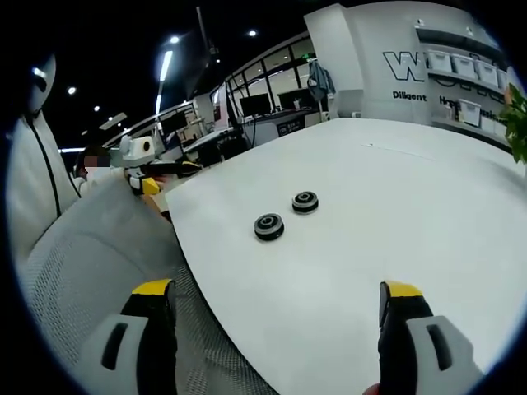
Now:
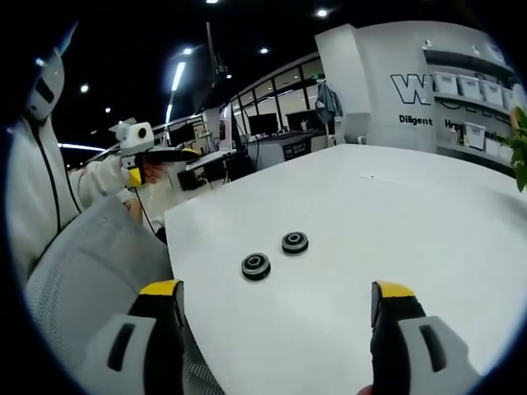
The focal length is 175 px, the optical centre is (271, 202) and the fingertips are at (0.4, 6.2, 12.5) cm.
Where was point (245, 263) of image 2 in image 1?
[258, 223]
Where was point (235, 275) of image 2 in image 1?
[247, 238]
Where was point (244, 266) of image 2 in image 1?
[257, 226]
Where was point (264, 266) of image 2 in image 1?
[277, 225]
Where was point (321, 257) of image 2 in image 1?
[331, 216]
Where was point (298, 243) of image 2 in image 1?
[308, 201]
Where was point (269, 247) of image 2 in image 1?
[281, 208]
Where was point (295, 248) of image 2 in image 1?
[305, 206]
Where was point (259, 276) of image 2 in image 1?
[272, 236]
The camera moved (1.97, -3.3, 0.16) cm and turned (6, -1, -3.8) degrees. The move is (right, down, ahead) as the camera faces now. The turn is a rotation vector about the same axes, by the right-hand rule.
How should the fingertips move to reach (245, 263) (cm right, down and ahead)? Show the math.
Match in image 1: (258, 223)
Lens distortion: too large to triangulate
Estimated depth ≈ 24.5 cm
Right of the camera ≈ -3.8 cm
Down from the camera ≈ 9.1 cm
From the fingertips = (right, down, depth) − fingertips = (-3.8, 9.1, 24.5) − (0.4, 6.2, 12.5) = (-4.2, 2.9, 12.0) cm
Between the fingers? no
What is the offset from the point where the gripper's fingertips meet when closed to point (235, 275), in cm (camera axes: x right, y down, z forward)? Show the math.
Match in image 1: (247, 238)
Lens distortion: too large to triangulate
Estimated depth ≈ 25.1 cm
Right of the camera ≈ -5.6 cm
Down from the camera ≈ 11.4 cm
From the fingertips = (right, down, depth) − fingertips = (-5.6, 11.4, 25.1) − (0.4, 6.2, 12.5) = (-6.0, 5.2, 12.6) cm
Between the fingers? no
